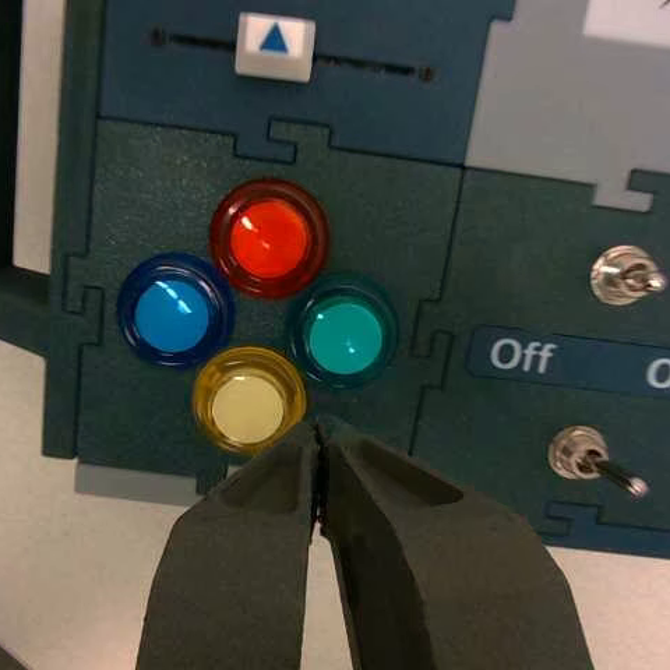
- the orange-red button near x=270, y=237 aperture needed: 3.2cm
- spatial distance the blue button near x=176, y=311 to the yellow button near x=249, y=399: 3.1cm
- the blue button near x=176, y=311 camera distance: 15.8cm
